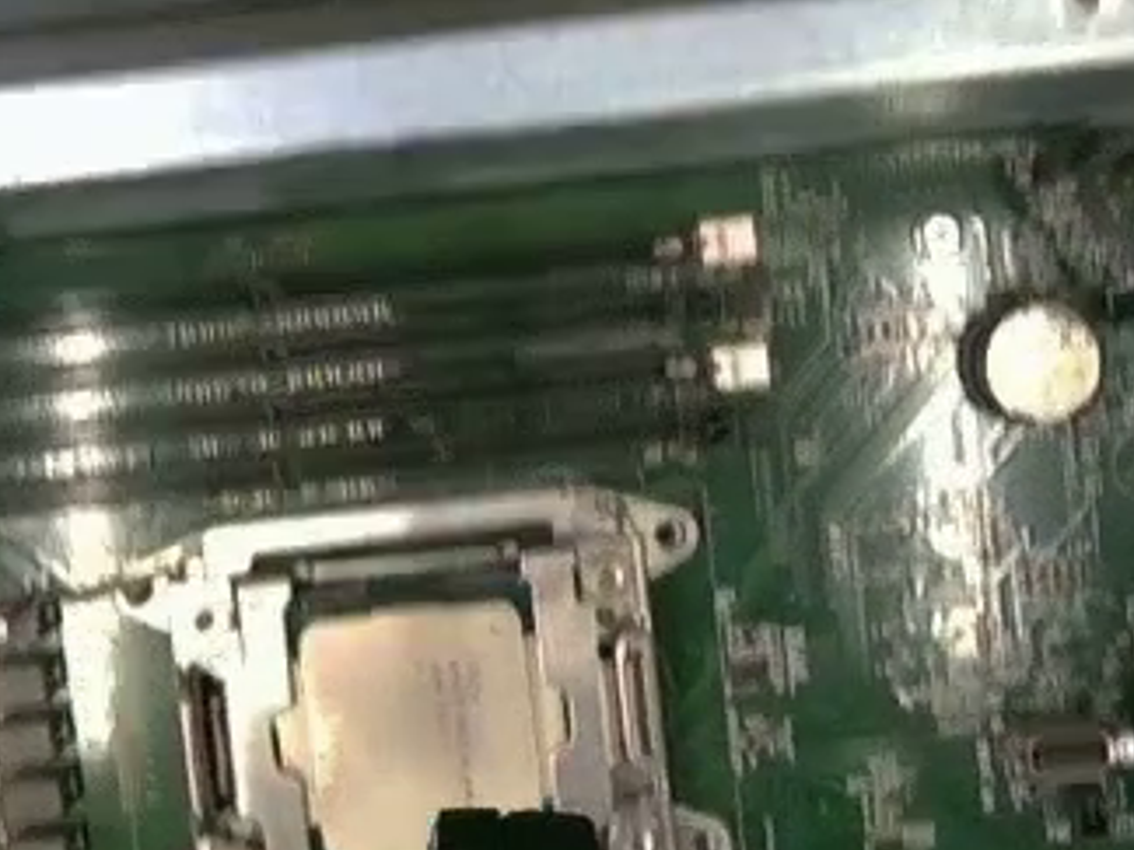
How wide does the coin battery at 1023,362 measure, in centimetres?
2.4 cm
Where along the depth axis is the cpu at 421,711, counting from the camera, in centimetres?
24.1 cm
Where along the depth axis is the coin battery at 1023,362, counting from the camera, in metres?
0.241 m
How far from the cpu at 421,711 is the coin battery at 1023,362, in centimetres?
12.1 cm
